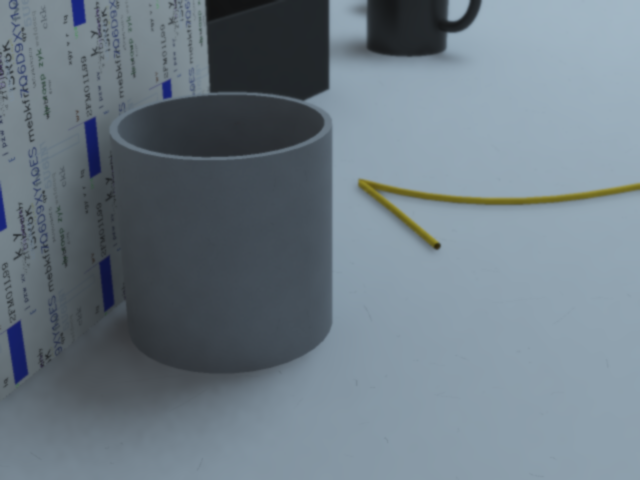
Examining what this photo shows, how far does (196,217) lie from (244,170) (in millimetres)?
25

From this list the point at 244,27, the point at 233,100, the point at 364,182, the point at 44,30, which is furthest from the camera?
the point at 244,27

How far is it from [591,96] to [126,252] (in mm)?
448

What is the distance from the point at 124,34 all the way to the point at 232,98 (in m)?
0.05

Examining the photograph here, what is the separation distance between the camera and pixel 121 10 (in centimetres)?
40.2

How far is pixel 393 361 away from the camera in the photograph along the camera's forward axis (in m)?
0.39

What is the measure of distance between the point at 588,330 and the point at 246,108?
0.558 feet

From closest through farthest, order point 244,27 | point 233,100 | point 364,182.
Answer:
point 233,100 < point 364,182 < point 244,27

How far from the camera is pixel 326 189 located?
383 mm

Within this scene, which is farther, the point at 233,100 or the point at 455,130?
the point at 455,130

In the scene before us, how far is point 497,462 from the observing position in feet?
1.09

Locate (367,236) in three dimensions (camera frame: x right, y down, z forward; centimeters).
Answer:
(2.4, -0.2, 50.0)

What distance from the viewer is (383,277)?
45.8 cm

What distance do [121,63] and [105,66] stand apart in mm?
12

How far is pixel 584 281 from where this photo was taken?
45.3 centimetres

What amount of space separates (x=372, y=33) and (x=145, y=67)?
44.9 centimetres

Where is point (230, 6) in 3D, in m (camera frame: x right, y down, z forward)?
(-0.068, -0.178, 0.762)

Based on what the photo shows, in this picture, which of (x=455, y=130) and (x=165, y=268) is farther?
(x=455, y=130)

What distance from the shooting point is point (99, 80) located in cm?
39.5

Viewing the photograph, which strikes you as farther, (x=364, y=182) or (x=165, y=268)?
(x=364, y=182)

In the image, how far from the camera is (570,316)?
42.3cm

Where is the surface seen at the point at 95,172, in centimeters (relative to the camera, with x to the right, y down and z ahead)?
(-9.0, -2.7, 40.1)

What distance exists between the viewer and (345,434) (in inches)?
13.64
